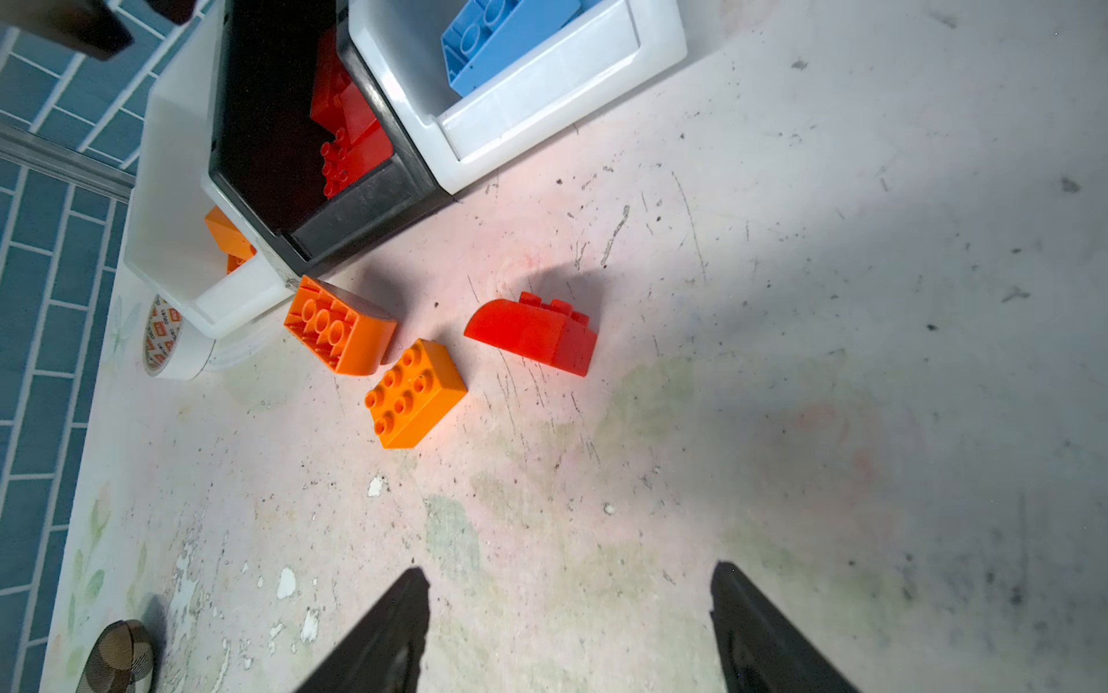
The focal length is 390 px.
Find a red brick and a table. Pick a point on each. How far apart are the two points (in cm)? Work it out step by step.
Red brick: at (533, 333), depth ~ 15.6 cm
Table: at (779, 419), depth ~ 13.8 cm
Offset in the image plane ~ 9.3 cm
Depth offset = 15.6 - 13.8 = 1.8 cm
Distance = sqrt(offset in the image plane**2 + depth offset**2) = sqrt(9.3**2 + 1.8**2) = 9.5 cm
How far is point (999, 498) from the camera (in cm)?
10.9
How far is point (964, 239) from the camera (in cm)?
12.2
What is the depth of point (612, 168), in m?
0.189
